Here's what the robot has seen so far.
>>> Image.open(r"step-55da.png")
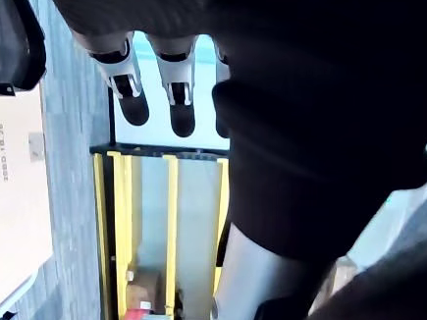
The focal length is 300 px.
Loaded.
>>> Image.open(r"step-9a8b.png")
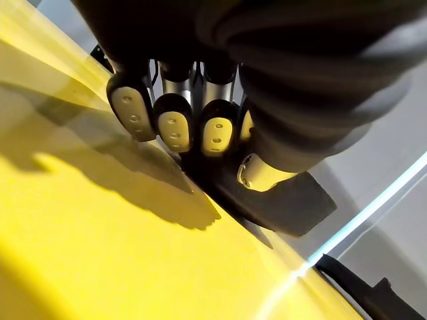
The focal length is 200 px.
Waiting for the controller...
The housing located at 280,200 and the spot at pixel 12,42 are 19.6 centimeters apart.
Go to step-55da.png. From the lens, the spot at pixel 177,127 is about 19.4 centimeters away.
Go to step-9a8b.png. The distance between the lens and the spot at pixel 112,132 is 10.9 centimeters.
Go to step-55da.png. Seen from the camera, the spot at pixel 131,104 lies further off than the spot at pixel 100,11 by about 8.9 centimeters.
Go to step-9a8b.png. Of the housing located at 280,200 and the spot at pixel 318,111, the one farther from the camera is the housing located at 280,200.
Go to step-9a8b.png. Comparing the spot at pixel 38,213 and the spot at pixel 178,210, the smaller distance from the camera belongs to the spot at pixel 38,213.
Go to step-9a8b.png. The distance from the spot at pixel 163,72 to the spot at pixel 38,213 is 7.8 centimeters.
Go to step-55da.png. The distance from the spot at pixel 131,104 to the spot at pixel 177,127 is 3.5 centimeters.
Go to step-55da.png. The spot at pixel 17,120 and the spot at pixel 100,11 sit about 44.9 centimeters from each other.
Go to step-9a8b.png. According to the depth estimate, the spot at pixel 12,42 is 11.5 centimeters from the camera.
